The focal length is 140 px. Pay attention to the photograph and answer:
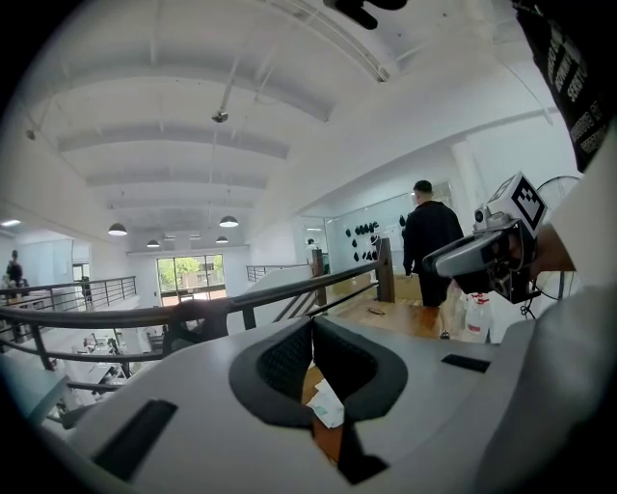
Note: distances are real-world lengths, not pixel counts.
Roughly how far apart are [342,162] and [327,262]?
10.056 feet

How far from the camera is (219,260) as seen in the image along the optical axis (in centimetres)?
548.2

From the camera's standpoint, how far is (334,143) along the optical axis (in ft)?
6.890

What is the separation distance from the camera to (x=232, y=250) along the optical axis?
5562 mm

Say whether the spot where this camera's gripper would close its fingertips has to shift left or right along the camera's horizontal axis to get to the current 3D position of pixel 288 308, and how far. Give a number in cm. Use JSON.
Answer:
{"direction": "left", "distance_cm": 35.4}

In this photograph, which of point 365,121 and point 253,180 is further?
point 253,180

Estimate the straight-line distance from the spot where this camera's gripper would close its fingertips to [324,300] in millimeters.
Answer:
2793

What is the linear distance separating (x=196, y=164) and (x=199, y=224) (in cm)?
289.1

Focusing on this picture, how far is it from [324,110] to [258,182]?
9.507 ft

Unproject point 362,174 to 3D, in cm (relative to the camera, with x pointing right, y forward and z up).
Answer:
(71.1, 177.9, 96.2)

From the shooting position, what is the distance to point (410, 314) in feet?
2.477

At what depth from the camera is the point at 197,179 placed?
315.4 centimetres

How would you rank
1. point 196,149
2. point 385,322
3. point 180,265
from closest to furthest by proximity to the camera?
point 385,322, point 196,149, point 180,265

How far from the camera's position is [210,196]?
414.8 centimetres

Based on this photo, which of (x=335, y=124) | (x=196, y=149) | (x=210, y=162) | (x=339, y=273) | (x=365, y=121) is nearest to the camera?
(x=339, y=273)

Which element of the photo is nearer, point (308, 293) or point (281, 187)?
point (308, 293)

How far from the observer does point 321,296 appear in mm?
2688

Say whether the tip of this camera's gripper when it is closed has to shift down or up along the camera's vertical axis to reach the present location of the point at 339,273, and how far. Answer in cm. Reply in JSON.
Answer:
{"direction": "down", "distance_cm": 16.9}

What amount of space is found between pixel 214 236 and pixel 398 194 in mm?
6452

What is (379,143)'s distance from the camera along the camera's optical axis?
152.0 cm

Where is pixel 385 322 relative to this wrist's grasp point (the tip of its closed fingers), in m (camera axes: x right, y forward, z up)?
(0.430, 0.626, -0.397)

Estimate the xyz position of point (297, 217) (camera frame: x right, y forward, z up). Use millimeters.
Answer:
(-332, 3789, 743)

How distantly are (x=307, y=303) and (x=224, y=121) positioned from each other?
302.9cm

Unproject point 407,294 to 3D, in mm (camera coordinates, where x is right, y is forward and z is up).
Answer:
(2038, 2637, -1031)

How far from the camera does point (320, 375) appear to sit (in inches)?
17.22

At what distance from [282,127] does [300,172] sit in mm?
983

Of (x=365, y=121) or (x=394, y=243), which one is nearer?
(x=365, y=121)
